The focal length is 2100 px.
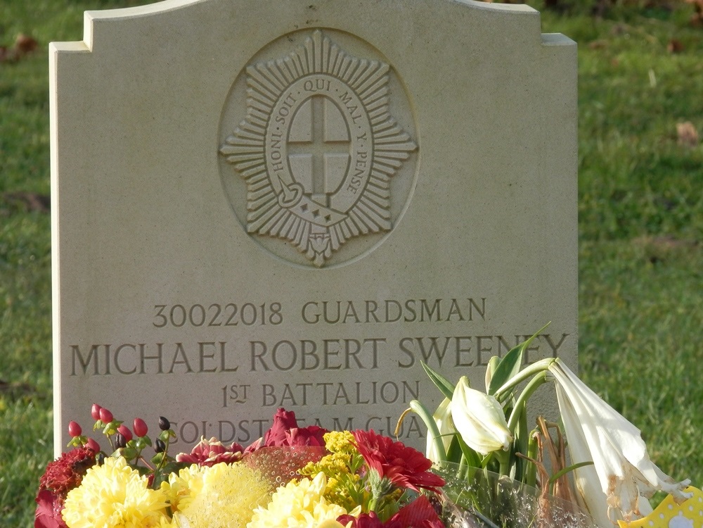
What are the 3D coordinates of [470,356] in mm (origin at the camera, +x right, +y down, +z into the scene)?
(321, 249, 5660)

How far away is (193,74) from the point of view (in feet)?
17.2

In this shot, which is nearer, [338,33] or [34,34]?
[338,33]

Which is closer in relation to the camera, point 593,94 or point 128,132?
point 128,132

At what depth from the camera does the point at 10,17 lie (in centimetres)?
1750

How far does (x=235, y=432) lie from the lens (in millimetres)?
5578

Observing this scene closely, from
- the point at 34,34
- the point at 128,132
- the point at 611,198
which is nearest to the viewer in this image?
the point at 128,132

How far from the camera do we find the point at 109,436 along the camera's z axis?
189 inches

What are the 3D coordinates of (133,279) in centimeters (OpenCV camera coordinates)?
(-55, 4, 536)

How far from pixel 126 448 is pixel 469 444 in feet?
2.86

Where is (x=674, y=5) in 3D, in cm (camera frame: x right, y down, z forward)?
(275, -219, 1791)

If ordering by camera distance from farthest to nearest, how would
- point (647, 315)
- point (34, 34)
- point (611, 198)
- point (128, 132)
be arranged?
1. point (34, 34)
2. point (611, 198)
3. point (647, 315)
4. point (128, 132)

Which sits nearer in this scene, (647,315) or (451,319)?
(451,319)

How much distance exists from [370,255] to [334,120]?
14.6 inches

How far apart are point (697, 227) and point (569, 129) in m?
6.29

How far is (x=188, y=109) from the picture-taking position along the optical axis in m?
5.27

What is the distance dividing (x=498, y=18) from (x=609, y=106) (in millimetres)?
8424

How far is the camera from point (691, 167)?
12.7 metres

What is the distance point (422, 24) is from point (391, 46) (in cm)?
10

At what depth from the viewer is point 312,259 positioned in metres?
5.52

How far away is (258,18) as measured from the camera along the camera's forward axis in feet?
17.2

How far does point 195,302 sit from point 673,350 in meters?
3.97

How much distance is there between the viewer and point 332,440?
3.89 m
